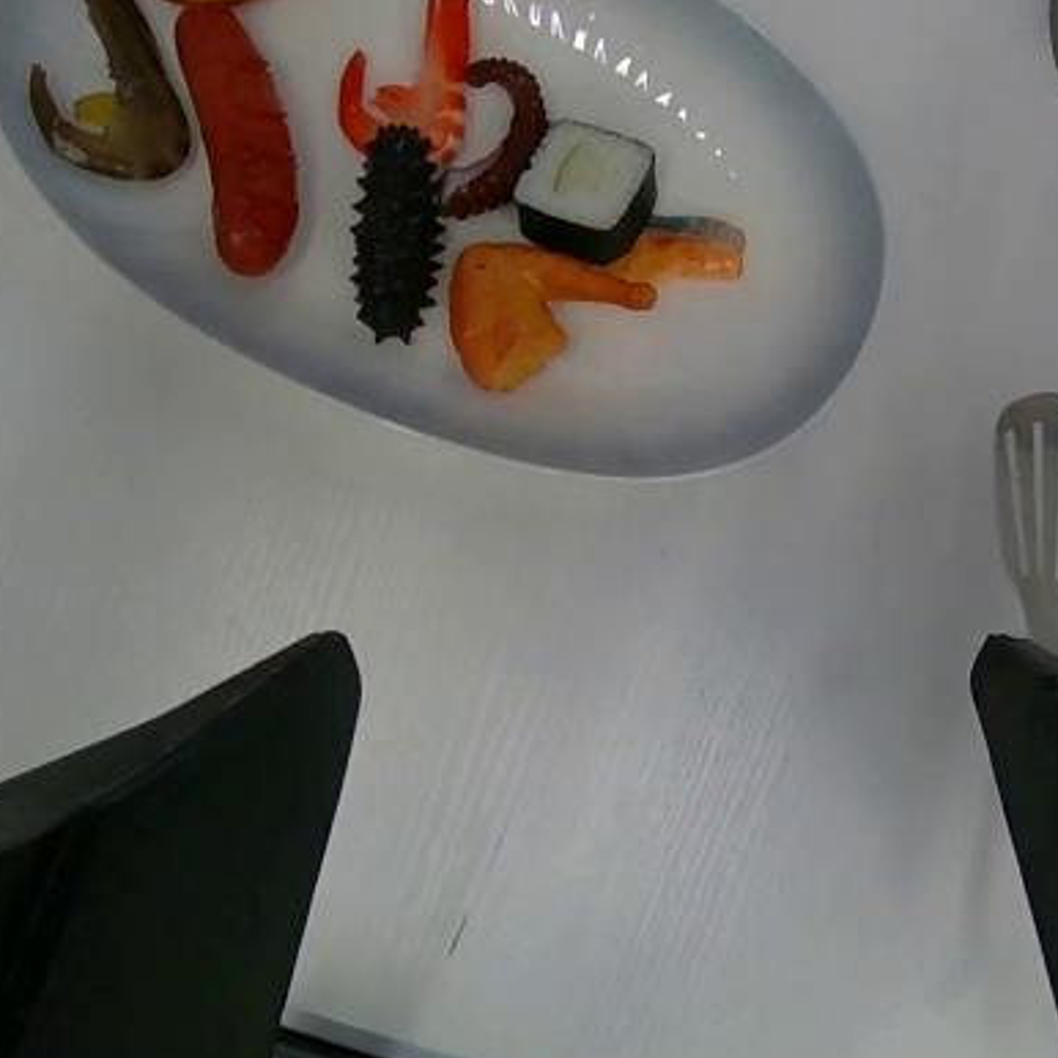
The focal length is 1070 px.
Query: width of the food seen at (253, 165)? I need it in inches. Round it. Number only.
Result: 1
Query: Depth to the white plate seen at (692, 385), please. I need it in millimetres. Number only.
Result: 398
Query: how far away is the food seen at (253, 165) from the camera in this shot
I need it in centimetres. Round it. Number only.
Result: 36
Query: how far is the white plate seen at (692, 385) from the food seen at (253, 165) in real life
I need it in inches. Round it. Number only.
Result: 7
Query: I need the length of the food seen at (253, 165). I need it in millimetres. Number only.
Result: 93
